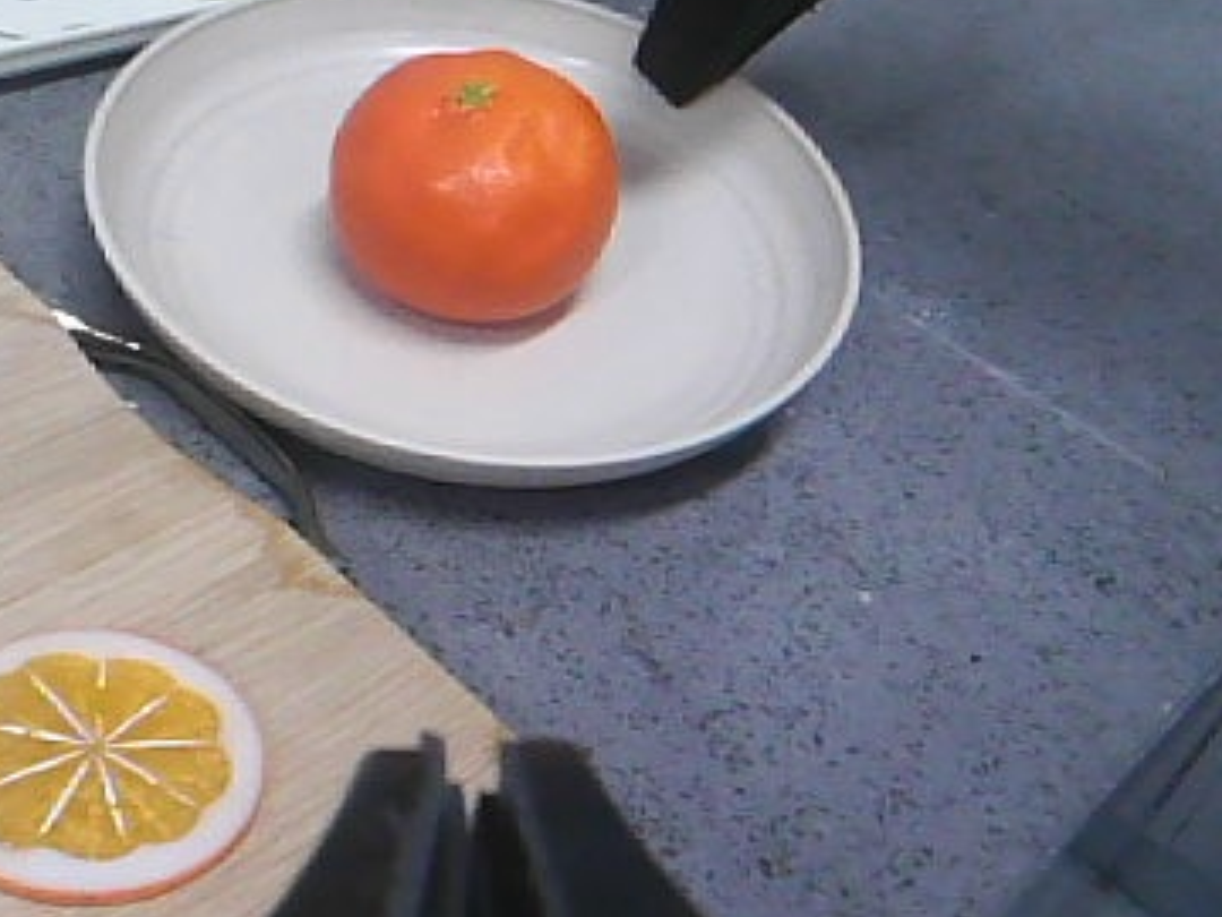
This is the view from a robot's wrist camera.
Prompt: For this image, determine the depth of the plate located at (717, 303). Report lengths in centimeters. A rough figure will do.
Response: 46

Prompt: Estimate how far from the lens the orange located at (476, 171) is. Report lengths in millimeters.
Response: 392

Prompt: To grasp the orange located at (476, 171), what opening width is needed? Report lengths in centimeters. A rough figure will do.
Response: 7

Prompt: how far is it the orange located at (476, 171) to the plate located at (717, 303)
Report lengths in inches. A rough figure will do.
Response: 4

